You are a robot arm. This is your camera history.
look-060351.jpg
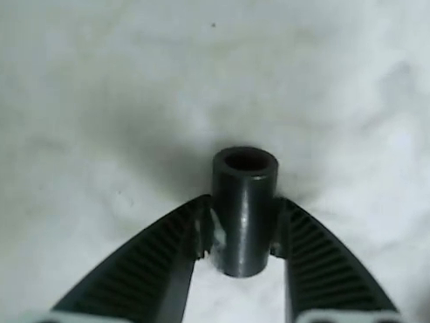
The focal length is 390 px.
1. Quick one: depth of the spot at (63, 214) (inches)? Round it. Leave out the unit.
5
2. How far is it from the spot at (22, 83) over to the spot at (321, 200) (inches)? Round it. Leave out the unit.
3
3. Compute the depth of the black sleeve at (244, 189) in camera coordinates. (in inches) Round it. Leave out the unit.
4
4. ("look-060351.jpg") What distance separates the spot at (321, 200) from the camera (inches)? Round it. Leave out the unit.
4
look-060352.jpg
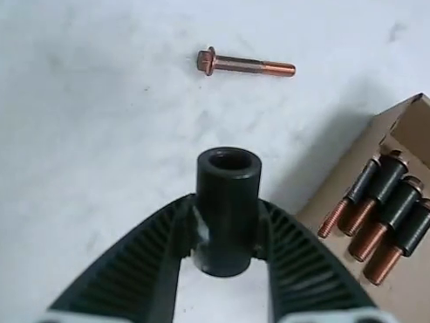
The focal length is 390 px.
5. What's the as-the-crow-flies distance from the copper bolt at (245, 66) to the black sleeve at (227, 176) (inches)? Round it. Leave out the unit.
7
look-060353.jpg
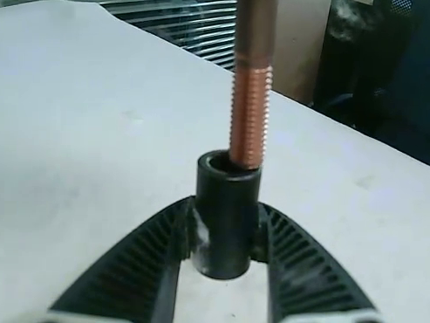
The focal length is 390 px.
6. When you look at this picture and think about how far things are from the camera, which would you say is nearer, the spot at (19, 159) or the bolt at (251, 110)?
bolt at (251, 110)
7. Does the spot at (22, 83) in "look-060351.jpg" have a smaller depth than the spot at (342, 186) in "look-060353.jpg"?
yep
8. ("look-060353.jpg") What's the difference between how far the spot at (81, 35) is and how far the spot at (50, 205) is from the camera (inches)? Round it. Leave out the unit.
12
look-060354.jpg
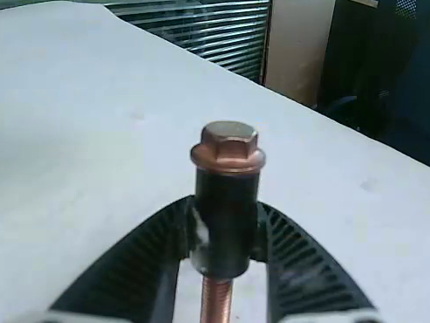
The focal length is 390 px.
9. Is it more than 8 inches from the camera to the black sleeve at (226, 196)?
nope
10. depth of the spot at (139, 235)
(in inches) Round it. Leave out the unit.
4
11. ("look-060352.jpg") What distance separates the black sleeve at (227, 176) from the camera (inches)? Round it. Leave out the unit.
5
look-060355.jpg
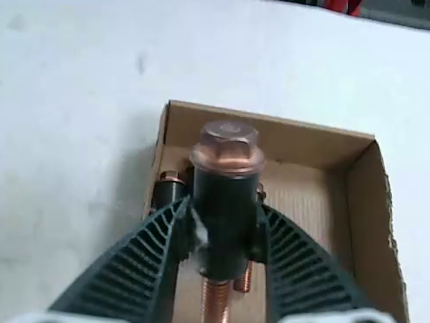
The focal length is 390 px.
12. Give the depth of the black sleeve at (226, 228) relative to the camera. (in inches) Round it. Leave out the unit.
5
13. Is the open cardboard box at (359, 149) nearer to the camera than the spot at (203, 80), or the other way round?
open cardboard box at (359, 149)
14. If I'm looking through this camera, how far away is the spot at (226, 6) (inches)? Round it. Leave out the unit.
15
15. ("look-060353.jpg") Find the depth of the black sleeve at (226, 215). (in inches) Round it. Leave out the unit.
4
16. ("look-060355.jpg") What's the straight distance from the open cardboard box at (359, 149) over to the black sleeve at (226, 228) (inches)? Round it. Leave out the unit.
8
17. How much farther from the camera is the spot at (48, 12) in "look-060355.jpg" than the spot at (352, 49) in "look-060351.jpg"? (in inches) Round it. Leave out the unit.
10
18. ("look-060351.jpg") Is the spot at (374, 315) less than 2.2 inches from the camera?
nope
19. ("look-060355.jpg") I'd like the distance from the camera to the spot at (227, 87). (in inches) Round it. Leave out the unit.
13
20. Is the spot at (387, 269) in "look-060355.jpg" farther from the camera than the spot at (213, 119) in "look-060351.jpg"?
yep
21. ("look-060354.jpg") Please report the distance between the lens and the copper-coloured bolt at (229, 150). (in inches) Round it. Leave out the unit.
5
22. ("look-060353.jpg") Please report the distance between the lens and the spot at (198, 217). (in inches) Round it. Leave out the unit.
5
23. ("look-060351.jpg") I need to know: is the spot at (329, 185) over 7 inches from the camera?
nope
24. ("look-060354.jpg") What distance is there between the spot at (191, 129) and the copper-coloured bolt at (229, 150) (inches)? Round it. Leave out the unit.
12
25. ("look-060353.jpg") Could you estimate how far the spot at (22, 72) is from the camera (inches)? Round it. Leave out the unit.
18
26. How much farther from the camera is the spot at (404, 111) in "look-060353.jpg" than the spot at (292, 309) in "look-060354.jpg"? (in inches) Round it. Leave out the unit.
15
